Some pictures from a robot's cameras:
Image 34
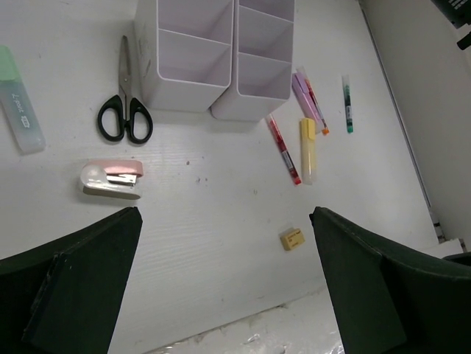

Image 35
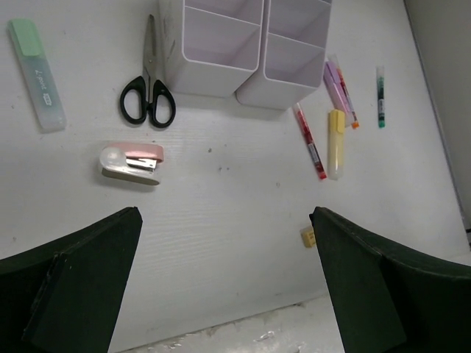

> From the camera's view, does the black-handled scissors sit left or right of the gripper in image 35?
left
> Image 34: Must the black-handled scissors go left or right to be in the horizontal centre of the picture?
right
